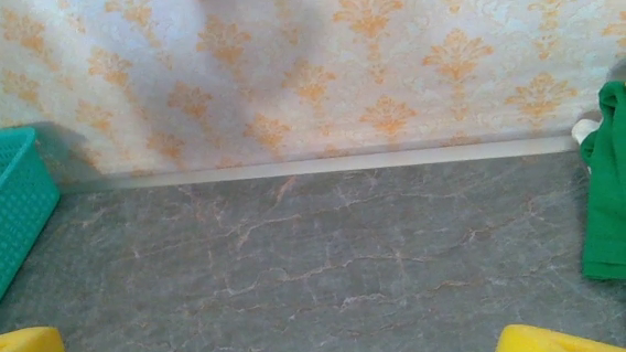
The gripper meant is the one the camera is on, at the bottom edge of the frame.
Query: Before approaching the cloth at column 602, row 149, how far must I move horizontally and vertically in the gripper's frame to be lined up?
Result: You'd move 0.265m right and 0.055m down.
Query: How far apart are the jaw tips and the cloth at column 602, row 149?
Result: Close to 0.374m.
